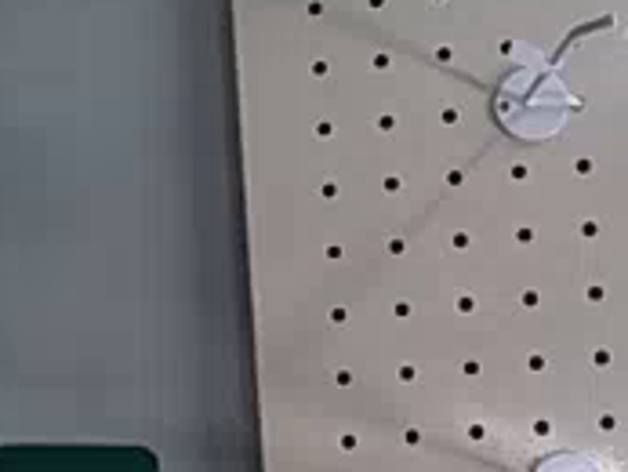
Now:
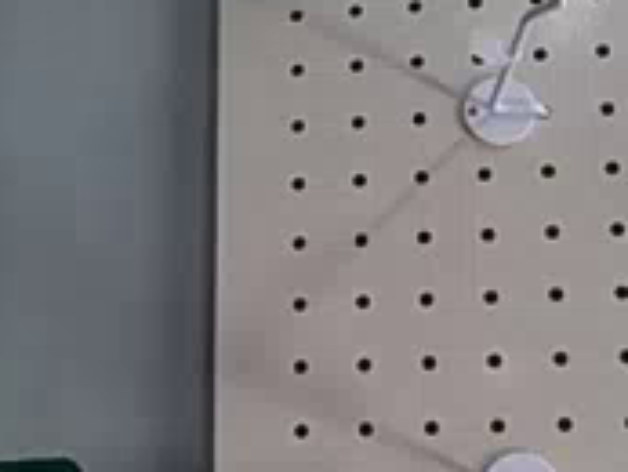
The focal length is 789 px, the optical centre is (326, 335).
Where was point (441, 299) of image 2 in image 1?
[480, 303]
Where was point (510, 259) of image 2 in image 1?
[547, 259]
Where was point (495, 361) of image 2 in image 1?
[537, 363]
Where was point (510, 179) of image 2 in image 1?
[544, 176]
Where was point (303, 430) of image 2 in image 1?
[349, 440]
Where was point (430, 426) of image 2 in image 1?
[475, 431]
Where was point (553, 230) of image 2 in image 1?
[590, 227]
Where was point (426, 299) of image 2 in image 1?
[465, 304]
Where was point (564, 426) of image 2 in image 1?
[606, 425]
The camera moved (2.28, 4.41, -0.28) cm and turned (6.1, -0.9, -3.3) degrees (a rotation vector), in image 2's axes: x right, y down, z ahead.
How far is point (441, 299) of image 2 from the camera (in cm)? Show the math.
Match in image 1: (480, 303)
Lens distortion: small
With the camera's turn undone = (480, 303) rotated by (-6.1, 0.9, 3.3) degrees = (492, 396)
Shift in y = 396 - 299 = 97 px
Pixels from centre = 396 - 335 = 61 px
Depth = (focal length · move down - pixels from centre · move ahead) / shift = (789 · 4.41 - 61 · (-0.28)) / 97 = (3479.49 - (-17.08)) / 97 = 3496.57 / 97 = 36.0 cm
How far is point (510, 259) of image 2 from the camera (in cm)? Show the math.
Match in image 1: (547, 259)
Lens distortion: small
With the camera's turn undone = (547, 259) rotated by (-6.1, 0.9, 3.3) degrees = (561, 356)
Shift in y = 356 - 259 = 97 px
Pixels from centre = 356 - 335 = 21 px
Depth = (focal length · move down - pixels from centre · move ahead) / shift = (789 · 4.41 - 21 · (-0.28)) / 97 = (3479.49 - (-5.88)) / 97 = 3485.37 / 97 = 35.9 cm
